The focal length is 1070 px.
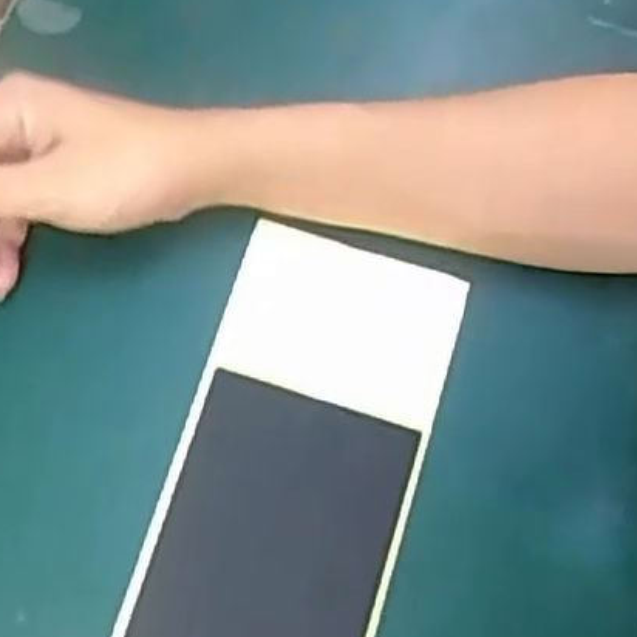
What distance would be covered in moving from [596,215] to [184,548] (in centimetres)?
23.6

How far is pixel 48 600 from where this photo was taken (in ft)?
1.622

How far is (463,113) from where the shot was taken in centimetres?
47.7

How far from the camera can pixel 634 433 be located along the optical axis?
1.655 ft

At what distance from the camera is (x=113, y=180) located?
458mm

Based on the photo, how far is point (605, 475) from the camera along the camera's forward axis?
50.4 centimetres

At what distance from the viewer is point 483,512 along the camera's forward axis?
50.3 cm

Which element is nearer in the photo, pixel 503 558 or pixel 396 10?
pixel 503 558

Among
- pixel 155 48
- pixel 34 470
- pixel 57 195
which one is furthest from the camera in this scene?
pixel 155 48

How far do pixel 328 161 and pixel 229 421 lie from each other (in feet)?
0.419

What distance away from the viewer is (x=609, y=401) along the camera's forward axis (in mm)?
505

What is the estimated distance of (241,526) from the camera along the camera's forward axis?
49.6cm

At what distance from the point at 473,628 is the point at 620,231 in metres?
0.189

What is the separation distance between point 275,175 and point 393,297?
91mm

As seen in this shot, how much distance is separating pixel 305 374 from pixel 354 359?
0.025 meters

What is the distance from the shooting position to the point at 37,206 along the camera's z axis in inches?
17.96

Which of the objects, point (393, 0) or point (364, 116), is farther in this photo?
point (393, 0)

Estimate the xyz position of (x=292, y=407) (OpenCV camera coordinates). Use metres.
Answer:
(-0.012, 0.040, 0.496)

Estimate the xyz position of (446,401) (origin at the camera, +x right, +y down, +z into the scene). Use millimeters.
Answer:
(60, 38, 507)

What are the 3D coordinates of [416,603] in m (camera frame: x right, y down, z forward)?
(0.044, 0.128, 0.495)

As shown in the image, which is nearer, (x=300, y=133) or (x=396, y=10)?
(x=300, y=133)

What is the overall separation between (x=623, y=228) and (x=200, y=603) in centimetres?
25.1

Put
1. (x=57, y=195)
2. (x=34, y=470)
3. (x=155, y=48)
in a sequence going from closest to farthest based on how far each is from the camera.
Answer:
(x=57, y=195)
(x=34, y=470)
(x=155, y=48)
